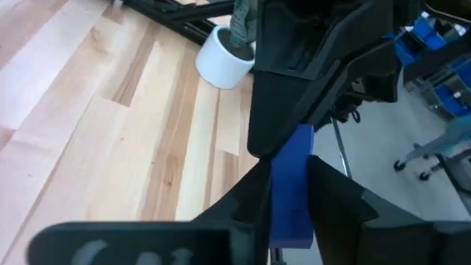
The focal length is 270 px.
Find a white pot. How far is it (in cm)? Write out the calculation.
Pixel: (222, 69)
Opposite edges: (204, 42), (243, 75)
Size in pixels = √((243 − 204)² + (75 − 42)²) = 51 px
Real size ≈ 9.1 cm
Depth = focal length × real size ÷ size in pixels = 270 × 9.1 ÷ 51 = 48.2 cm
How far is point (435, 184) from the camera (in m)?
3.409
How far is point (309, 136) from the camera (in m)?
0.108
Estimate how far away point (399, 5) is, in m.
0.135
